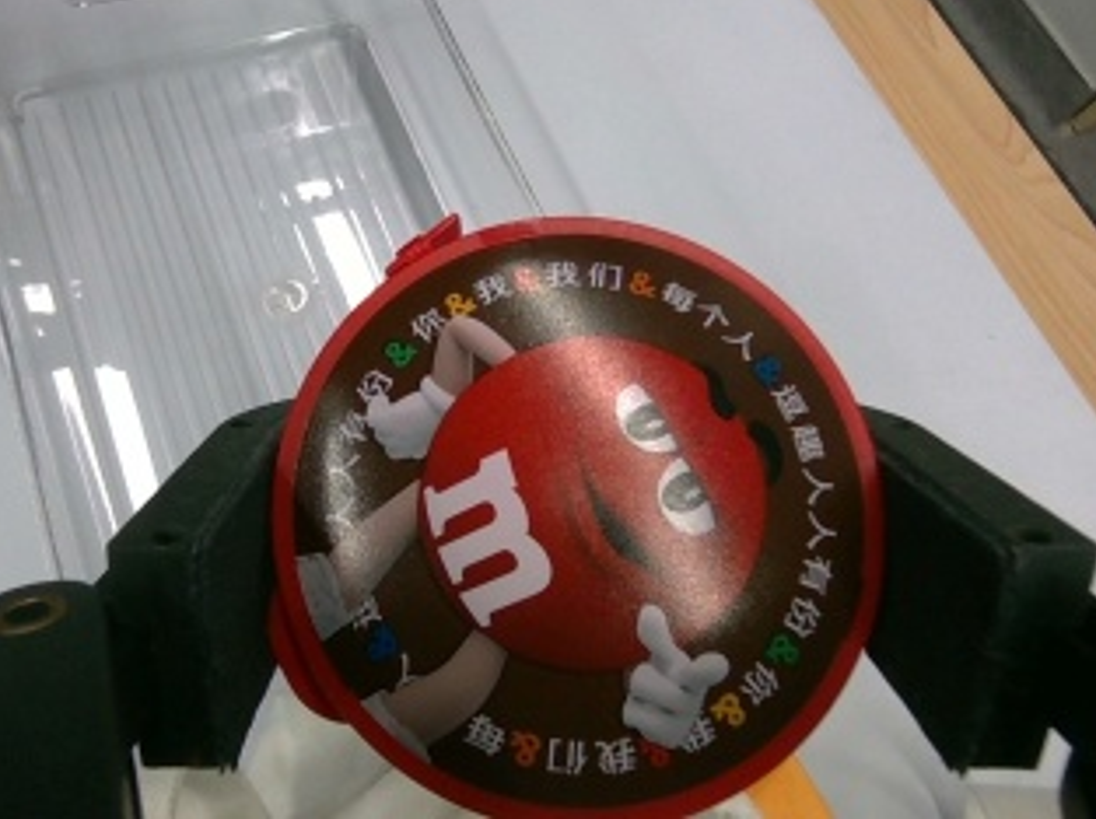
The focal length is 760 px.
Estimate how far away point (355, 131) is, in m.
0.327
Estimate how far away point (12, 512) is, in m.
0.252
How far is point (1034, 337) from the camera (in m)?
0.340
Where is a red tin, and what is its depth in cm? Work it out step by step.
Position in the image: (569, 519)
Opposite edges: (274, 516), (877, 516)
Apparent size = 877 − 274 = 603 px
Real size ≈ 6.5 cm
Distance = focal length × real size / apparent size = 760 × 6.5 / 603 = 8.2 cm
